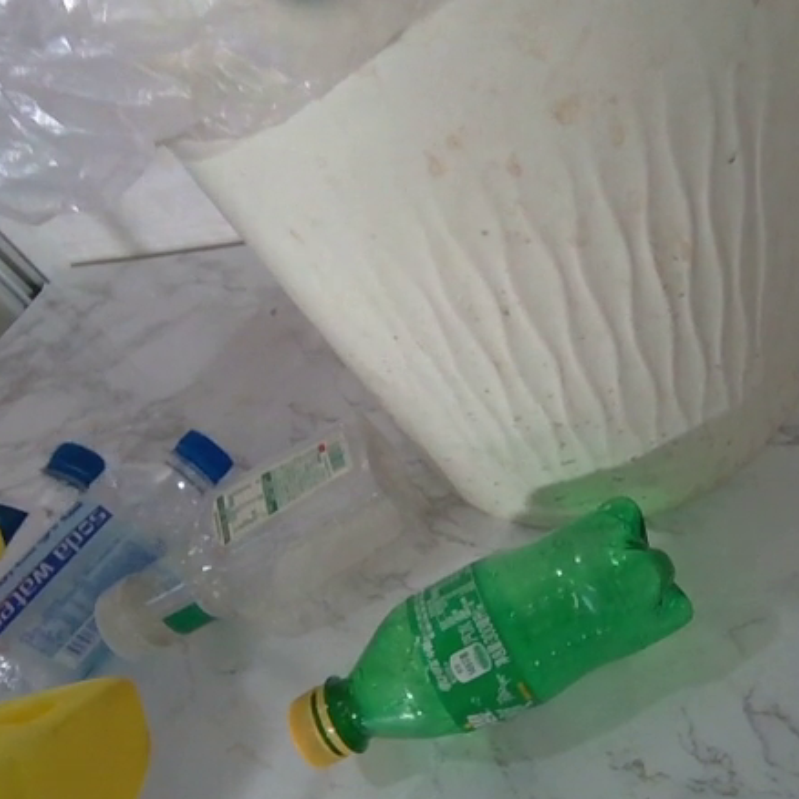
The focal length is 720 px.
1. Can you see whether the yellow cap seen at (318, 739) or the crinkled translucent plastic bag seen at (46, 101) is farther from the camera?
yellow cap
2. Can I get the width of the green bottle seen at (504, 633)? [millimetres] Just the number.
55
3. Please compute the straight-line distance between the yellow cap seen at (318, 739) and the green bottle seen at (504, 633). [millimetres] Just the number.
87
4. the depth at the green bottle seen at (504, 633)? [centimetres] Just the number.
25.5
